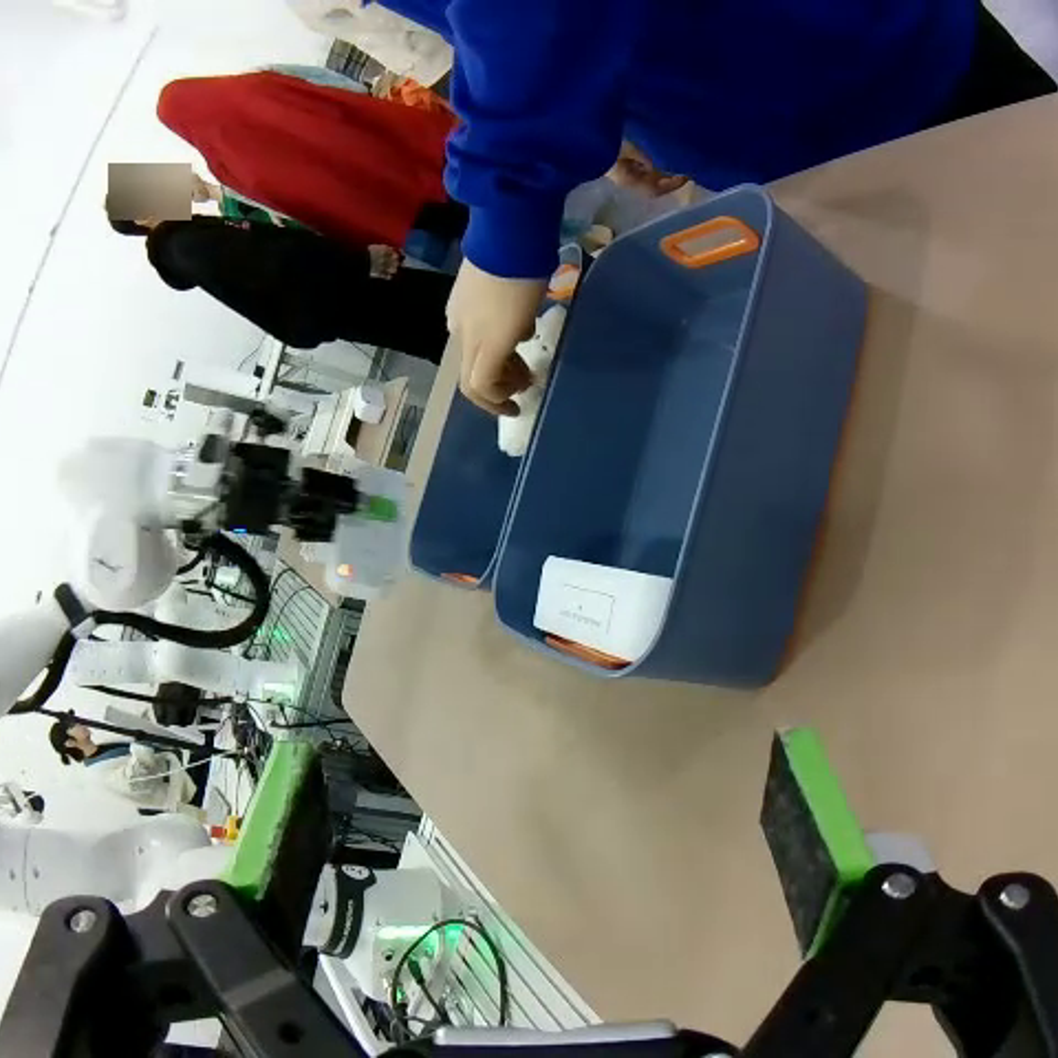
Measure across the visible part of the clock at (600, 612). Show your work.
Physical span ~ 4.8 cm
Opposite edges: (593, 651), (609, 567)
Span in pixels = sqrt((609 - 593)**2 + (651 - 567)**2) = 86 px
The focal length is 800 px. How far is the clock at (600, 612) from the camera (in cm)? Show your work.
Depth = focal length * physical span / span in pixels = 800 * 4.8 / 86 = 44.7 cm
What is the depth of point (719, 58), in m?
0.50
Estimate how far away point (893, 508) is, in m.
0.38
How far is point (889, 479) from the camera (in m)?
0.38
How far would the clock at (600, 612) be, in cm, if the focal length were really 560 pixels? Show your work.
Depth = focal length * physical span / span in pixels = 560 * 4.8 / 86 = 31.3 cm
